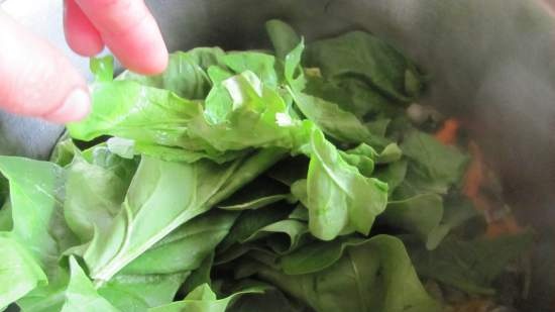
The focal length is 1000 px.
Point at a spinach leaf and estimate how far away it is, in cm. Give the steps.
Location: (153, 211)
Opposite edges: (89, 268), (236, 163)
Apparent size = √((236 − 89)² + (268 − 163)²) = 181 px
Real size ≈ 5.5 cm
Depth = focal length × real size ÷ apparent size = 1000 × 5.5 ÷ 181 = 30.4 cm
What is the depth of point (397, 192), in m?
0.329
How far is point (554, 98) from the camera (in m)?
0.316
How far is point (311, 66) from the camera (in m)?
0.374
